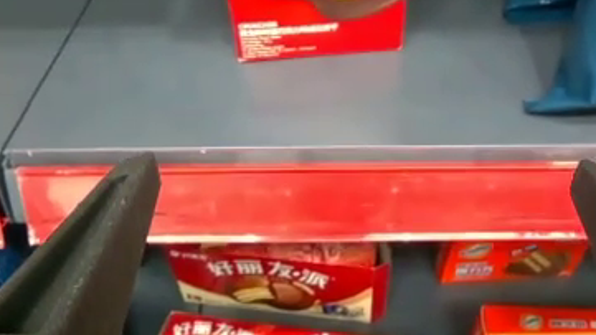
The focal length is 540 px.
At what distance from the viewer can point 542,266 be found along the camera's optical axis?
663 millimetres

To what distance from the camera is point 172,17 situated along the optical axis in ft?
1.206

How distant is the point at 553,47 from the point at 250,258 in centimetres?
39.5

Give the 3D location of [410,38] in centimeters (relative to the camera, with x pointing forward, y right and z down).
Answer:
(33.6, 7.0, -8.0)

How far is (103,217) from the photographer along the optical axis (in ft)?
0.329

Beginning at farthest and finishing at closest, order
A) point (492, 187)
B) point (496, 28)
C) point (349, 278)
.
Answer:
point (349, 278) > point (496, 28) > point (492, 187)

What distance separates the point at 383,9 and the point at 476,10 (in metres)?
0.086

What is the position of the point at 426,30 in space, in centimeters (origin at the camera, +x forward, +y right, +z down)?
(34.1, 8.2, -8.7)

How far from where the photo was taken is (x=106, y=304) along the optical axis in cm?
9.3

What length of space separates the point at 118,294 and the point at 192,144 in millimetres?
182

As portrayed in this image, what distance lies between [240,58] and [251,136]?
0.222 feet

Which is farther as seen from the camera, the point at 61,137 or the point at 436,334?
the point at 436,334

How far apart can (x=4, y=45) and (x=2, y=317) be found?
32.5 cm

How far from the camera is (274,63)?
12.75 inches

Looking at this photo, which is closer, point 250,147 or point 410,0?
point 250,147

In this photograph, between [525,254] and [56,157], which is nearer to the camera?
[56,157]

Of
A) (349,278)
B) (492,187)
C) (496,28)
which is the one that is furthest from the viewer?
(349,278)

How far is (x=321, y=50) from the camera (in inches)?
12.70

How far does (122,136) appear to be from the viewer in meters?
0.283

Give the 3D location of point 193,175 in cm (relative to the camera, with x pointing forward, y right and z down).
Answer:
(26.7, -5.0, 0.4)

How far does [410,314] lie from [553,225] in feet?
1.363

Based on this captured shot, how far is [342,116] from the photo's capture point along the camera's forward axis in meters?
0.285

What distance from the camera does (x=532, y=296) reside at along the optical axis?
0.651 metres
